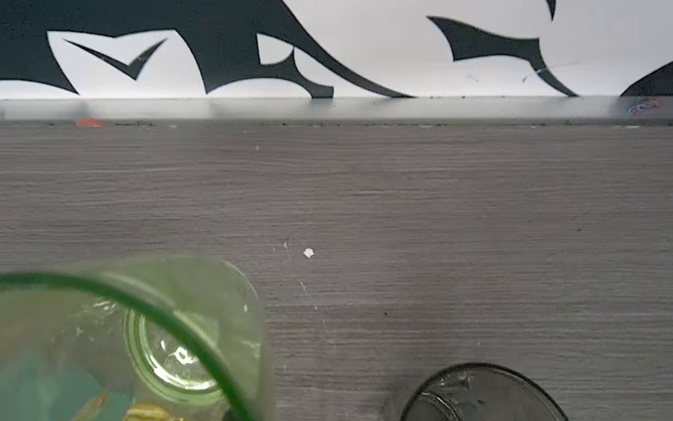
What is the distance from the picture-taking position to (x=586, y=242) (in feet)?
1.347

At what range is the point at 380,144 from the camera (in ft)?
1.393

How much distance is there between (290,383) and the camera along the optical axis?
0.362 meters

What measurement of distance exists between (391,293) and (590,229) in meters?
0.170

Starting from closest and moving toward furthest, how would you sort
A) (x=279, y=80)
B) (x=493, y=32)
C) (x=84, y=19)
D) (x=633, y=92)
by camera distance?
1. (x=84, y=19)
2. (x=493, y=32)
3. (x=279, y=80)
4. (x=633, y=92)

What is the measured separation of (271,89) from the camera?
0.438 metres

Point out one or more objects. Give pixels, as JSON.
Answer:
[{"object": "tall green glass", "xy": [11, 414]}]

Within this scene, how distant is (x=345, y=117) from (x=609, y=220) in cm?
23.1

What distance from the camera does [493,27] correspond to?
1.237ft

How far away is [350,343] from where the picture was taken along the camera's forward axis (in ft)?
1.226

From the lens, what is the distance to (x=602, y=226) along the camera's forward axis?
1.362ft

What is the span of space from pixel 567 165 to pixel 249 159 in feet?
0.886

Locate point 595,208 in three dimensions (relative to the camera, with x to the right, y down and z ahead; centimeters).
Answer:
(20.8, -0.3, 42.0)

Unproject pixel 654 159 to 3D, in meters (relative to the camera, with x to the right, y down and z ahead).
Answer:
(0.264, -0.042, 0.435)

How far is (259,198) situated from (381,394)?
169 millimetres

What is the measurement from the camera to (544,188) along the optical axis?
16.58 inches

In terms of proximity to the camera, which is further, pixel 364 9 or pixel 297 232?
pixel 297 232

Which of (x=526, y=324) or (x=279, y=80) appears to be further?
(x=279, y=80)
